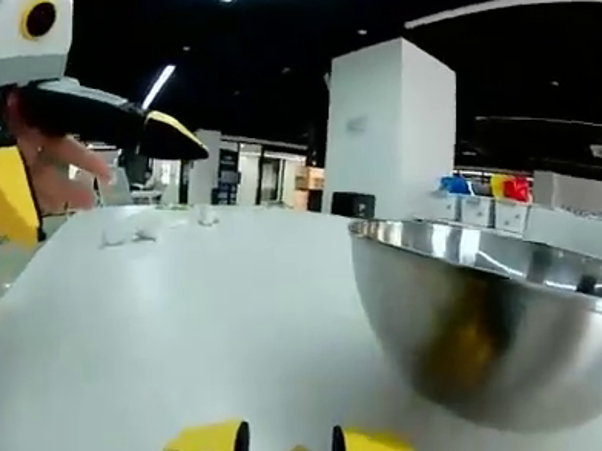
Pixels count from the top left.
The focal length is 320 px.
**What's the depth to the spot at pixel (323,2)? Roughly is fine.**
Depth: 2.53 m.

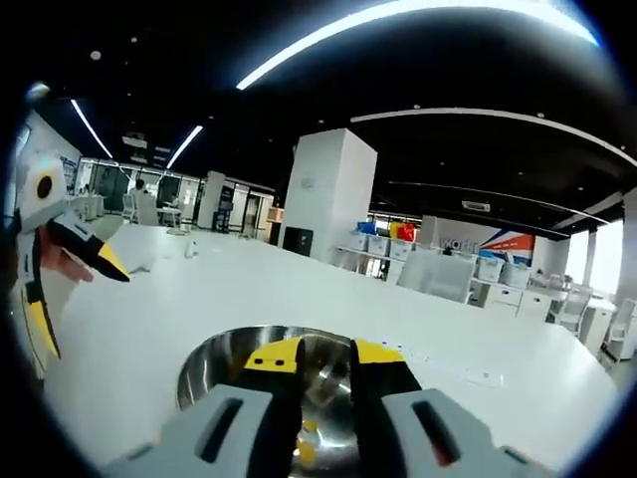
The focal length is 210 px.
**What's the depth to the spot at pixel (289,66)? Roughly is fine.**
Depth: 1.80 m.

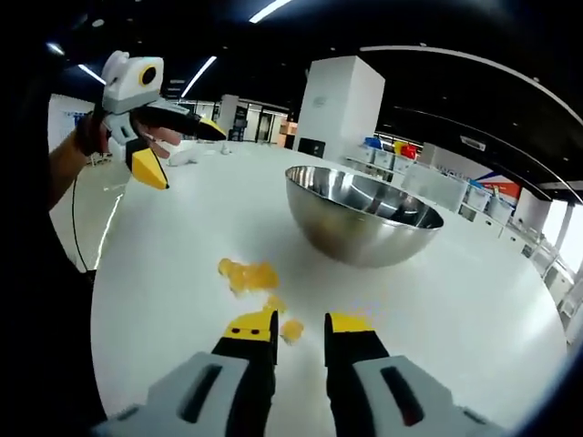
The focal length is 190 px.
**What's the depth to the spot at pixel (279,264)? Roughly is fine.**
Depth: 0.20 m.

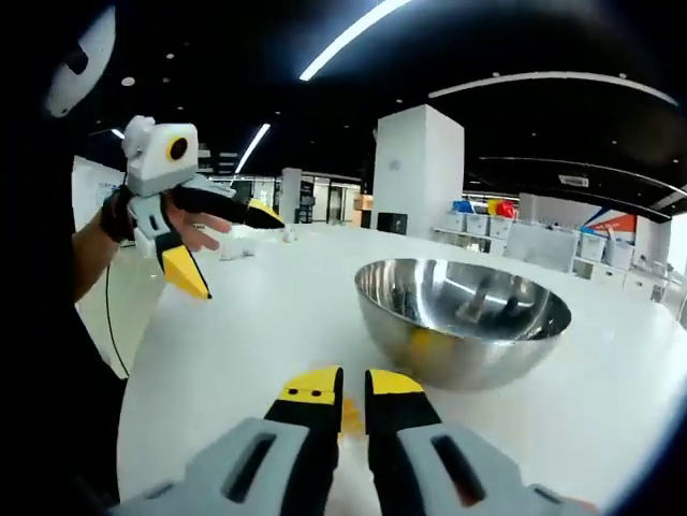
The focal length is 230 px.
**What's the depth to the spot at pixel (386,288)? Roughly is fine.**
Depth: 0.24 m.

